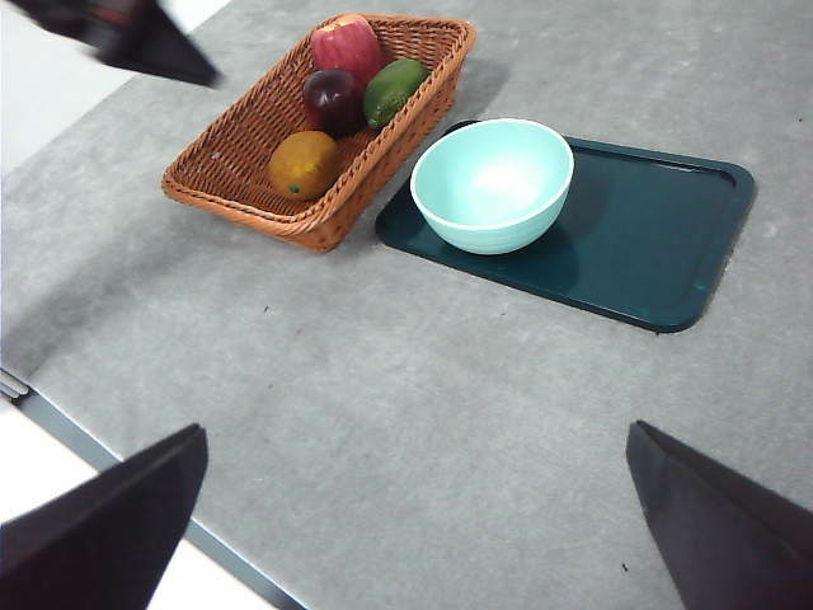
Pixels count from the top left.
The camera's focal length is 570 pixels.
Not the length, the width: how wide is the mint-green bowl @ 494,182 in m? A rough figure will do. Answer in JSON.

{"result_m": 0.12}

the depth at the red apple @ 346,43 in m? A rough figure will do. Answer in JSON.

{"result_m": 0.56}

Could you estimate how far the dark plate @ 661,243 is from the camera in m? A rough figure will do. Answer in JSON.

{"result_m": 0.41}

